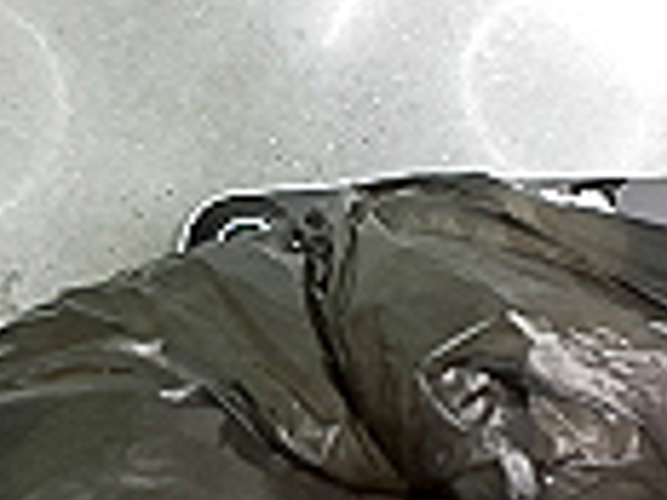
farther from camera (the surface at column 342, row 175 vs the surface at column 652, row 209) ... The surface at column 342, row 175.
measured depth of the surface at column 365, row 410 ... 12 centimetres.
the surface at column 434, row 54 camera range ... 88 centimetres.
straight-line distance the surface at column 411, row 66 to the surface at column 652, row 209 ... 48 centimetres.
